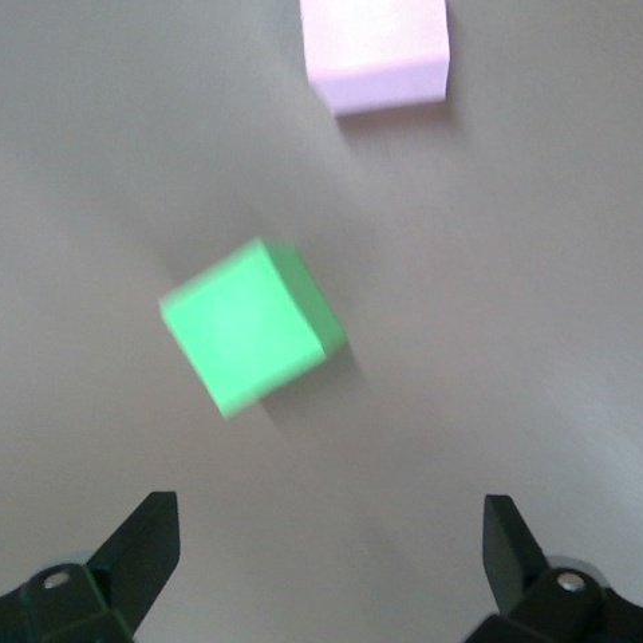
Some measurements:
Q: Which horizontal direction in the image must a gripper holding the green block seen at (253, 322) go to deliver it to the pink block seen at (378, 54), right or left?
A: Right.
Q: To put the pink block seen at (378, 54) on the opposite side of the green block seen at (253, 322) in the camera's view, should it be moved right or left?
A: Left.
